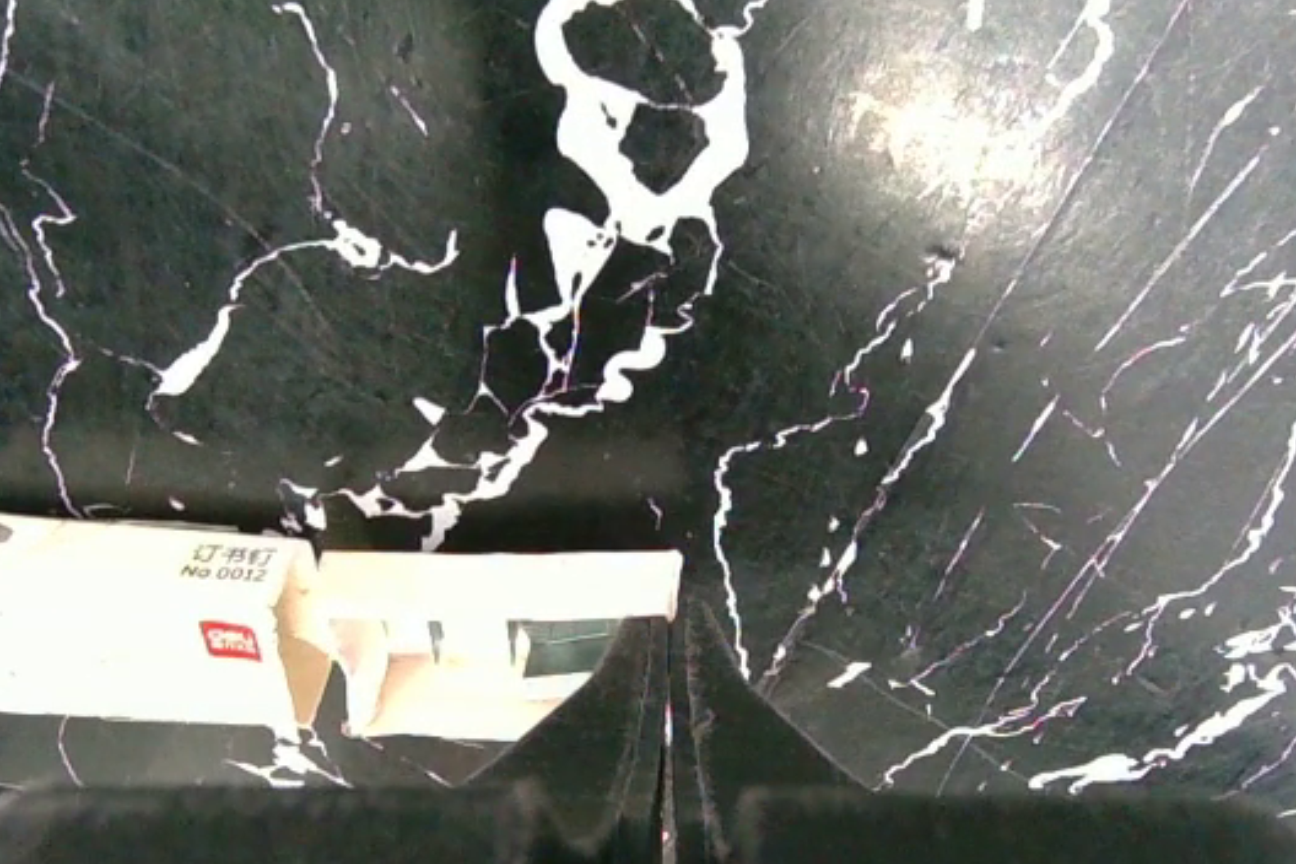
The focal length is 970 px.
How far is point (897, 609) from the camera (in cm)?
16.3
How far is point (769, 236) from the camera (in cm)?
11.8
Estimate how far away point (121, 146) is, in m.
0.111
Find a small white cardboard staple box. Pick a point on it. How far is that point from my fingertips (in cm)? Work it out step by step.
Where the fingertips would meet: at (671, 628), depth ≈ 14.9 cm
Small white cardboard staple box: at (38, 614), depth ≈ 13.7 cm
Forward = object depth − fingertip depth = 13.7 − 14.9 = -1.2 cm
Right of the fingertips ≈ -9.1 cm
Down from the fingertips ≈ -0.3 cm
Total distance = √(forward² + right² + down²) = √((-1.2)² + (-9.1)² + (-0.3)²) = 9.2 cm
